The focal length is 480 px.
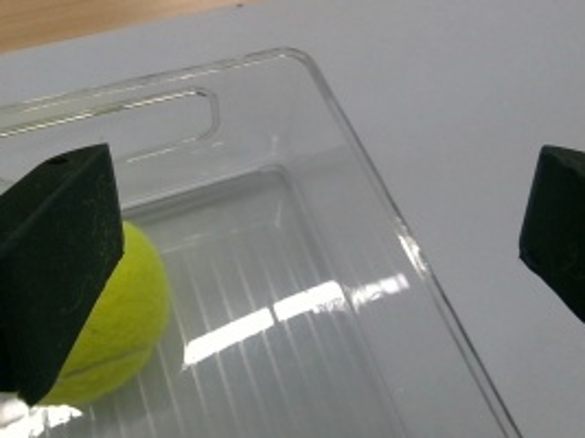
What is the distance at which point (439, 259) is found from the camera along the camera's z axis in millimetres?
223

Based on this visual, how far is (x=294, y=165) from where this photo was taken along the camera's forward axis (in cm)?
23.9

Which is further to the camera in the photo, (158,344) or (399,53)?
(399,53)

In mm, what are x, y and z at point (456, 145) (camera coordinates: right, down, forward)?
(88, -39, 254)

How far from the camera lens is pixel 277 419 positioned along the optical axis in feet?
0.612

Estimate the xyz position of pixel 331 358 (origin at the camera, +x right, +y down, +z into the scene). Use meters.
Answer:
(0.016, 0.058, 0.199)

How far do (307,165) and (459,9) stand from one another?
0.160m

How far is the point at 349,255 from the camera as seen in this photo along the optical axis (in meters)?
0.220

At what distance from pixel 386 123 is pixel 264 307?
121mm

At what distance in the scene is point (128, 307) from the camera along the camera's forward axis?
0.474 feet

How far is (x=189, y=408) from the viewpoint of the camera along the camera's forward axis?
18.5 centimetres

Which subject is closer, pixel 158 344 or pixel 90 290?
pixel 90 290

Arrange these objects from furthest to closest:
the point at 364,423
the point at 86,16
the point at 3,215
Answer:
the point at 86,16
the point at 364,423
the point at 3,215

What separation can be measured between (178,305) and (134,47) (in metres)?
0.154

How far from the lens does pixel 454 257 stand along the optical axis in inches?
8.80

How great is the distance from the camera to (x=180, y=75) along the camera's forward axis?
16.5cm

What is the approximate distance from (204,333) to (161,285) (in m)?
0.046
